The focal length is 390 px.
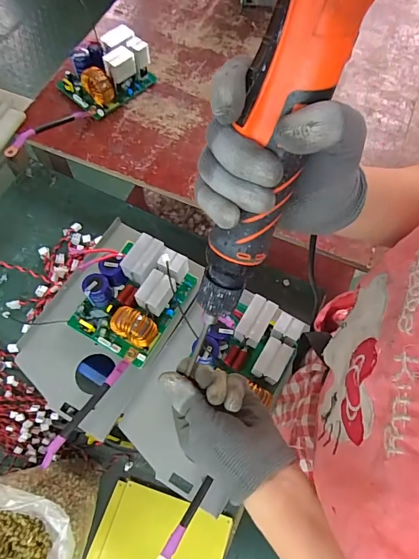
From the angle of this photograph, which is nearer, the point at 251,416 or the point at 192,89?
the point at 251,416

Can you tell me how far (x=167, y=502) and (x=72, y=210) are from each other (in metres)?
0.512

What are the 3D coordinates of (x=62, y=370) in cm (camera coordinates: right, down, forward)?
(-19.6, 12.2, 52.8)

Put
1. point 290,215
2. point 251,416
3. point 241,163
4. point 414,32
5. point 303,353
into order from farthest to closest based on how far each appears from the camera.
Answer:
point 414,32 → point 303,353 → point 251,416 → point 290,215 → point 241,163

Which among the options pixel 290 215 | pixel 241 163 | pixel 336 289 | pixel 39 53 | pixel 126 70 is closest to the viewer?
pixel 241 163

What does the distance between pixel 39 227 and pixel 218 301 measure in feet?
1.784

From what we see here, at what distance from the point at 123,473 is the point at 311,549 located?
0.347m

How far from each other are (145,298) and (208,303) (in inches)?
8.40

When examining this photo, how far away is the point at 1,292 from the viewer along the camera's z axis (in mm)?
660

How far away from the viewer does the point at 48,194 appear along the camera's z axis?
735mm

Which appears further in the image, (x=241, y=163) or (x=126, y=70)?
(x=126, y=70)

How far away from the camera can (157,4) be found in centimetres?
85.2

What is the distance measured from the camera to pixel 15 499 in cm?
43.4

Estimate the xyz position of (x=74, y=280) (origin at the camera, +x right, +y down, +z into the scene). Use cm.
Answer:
(-19.2, 0.2, 56.6)

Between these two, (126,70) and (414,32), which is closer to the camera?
(126,70)

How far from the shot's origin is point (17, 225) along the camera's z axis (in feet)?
2.346

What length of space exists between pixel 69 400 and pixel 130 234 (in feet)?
0.847

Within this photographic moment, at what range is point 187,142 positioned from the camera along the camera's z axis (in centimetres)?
71.4

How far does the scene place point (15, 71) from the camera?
1.851 m

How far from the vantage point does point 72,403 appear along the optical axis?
20.21 inches

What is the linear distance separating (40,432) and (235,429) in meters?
0.361

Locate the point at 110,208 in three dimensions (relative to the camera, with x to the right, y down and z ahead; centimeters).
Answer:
(-18.0, -13.0, 72.8)

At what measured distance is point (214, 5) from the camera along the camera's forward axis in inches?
34.11
